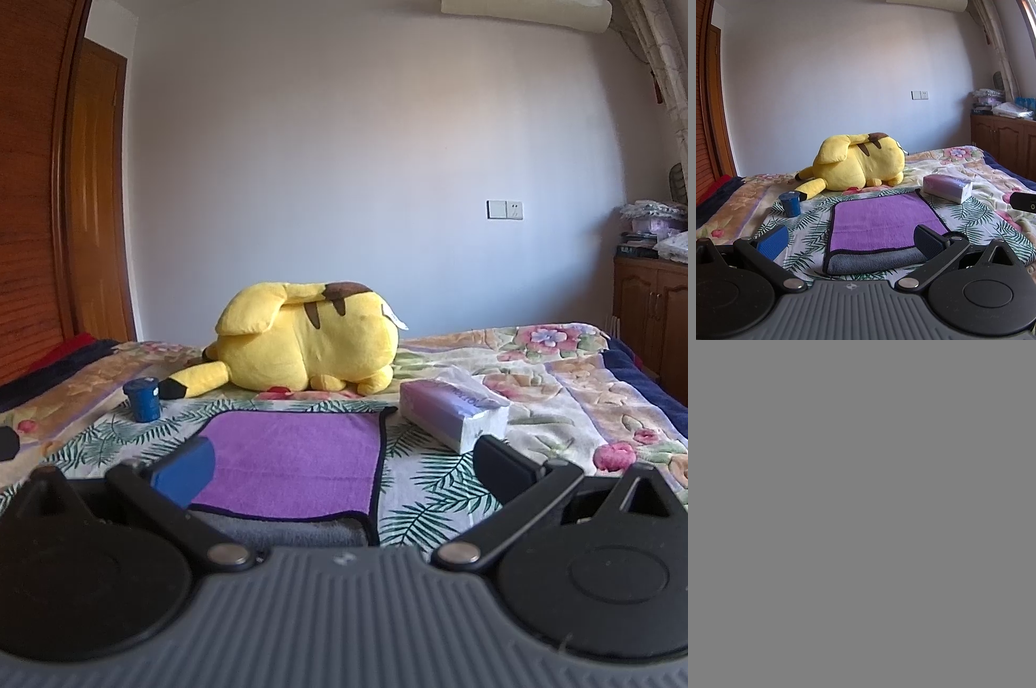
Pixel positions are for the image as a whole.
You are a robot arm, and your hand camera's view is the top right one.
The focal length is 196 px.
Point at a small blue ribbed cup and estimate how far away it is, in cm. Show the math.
Position in the image: (791, 204)
Edge pixels: (787, 191), (794, 217)
Size in the image = √((794 − 787)² + (217 − 191)²) = 27 px
True size ≈ 7.8 cm
Distance from the camera = focal length × true size ÷ size in the image = 196 × 7.8 ÷ 27 = 56.6 cm
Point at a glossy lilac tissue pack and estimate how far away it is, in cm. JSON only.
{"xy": [947, 187], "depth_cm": 53.7}
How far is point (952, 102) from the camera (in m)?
1.60
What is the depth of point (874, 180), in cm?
76.4
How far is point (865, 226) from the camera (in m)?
0.47
